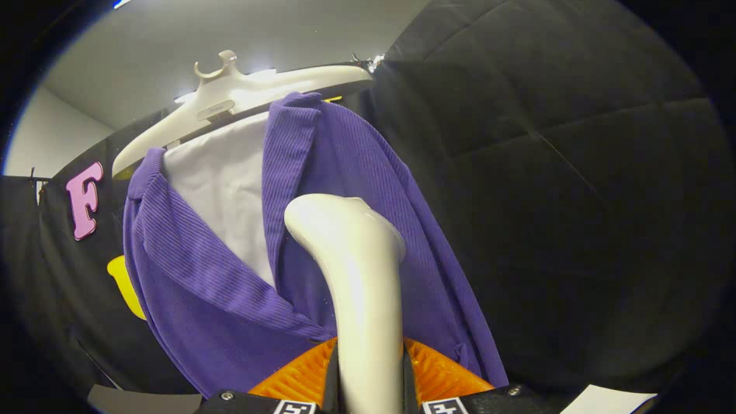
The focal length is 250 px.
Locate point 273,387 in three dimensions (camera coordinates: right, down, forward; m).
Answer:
(-0.038, 0.080, 0.070)

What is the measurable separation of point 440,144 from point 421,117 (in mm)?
139

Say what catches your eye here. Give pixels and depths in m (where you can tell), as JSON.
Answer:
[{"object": "garment steamer", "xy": [360, 311], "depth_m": 0.103}, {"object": "purple jacket", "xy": [303, 279], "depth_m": 0.205}, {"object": "white shirt", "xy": [224, 187], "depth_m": 0.216}, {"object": "white hanger", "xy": [236, 98]}]

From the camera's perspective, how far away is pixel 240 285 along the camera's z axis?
0.176 meters

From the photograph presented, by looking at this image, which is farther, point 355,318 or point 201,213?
point 201,213

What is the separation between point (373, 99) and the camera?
1.046 m

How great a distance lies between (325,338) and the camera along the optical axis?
0.178 metres

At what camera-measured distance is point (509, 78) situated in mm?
473

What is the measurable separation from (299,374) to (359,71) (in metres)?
0.347

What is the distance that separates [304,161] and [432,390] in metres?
0.203

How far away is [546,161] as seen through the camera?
0.462 meters

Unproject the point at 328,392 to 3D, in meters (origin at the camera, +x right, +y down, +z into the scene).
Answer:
(-0.015, 0.080, 0.071)

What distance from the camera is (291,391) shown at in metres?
0.069

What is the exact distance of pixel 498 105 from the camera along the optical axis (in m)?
0.534

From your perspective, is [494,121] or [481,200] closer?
[494,121]

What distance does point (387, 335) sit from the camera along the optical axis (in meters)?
0.099

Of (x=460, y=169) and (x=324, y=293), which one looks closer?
(x=324, y=293)

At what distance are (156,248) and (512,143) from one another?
2.261 ft
